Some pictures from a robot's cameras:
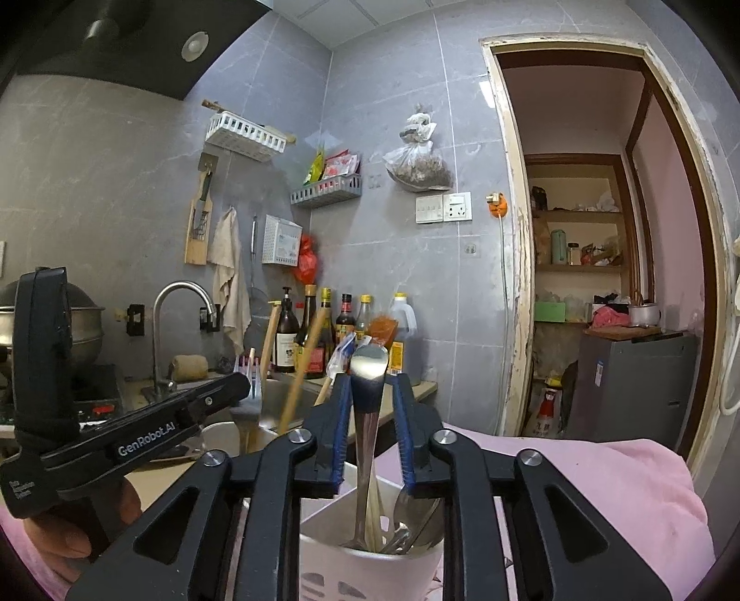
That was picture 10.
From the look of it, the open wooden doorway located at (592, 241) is 149.9 centimeters from the camera.
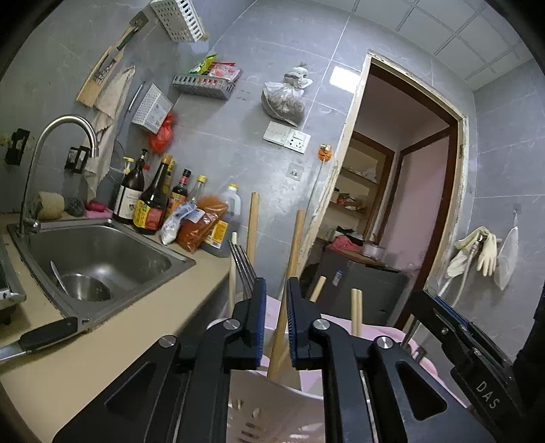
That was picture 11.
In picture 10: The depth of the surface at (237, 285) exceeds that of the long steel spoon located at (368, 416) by 65.2 centimeters.
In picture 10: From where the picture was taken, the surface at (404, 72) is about 82.5 centimeters away.
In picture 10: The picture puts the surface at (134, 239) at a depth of 53.9 centimeters.
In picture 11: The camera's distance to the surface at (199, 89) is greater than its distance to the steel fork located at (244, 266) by 53.6 centimeters.
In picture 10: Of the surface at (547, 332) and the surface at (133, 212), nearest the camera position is the surface at (133, 212).
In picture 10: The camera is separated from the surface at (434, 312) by 79.1 centimeters.
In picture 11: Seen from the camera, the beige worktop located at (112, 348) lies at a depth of 15.8 centimeters.
